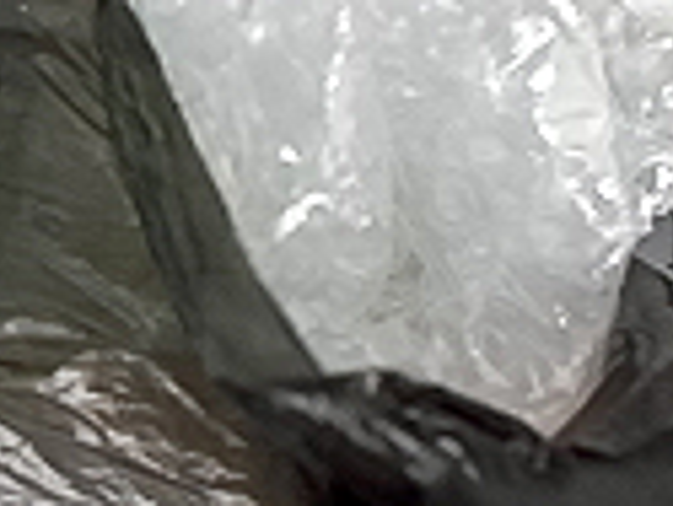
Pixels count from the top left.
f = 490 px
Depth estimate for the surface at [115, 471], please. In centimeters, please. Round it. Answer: Around 14 cm.
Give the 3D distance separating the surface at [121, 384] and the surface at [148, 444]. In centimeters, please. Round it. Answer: Around 2 cm.
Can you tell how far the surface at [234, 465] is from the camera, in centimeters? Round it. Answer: Around 14 cm.
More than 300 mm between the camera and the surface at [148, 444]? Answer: No.
